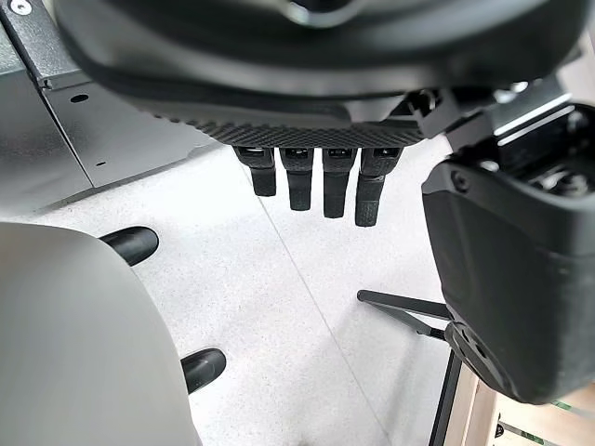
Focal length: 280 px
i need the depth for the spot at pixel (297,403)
Looks like 25.3 in.
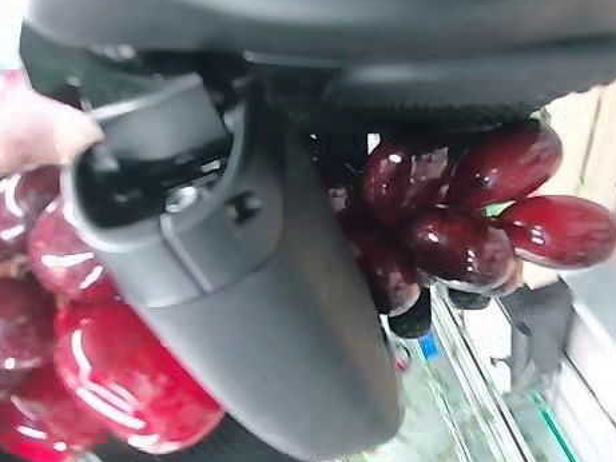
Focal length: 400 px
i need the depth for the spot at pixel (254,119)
Looks like 2.2 in.
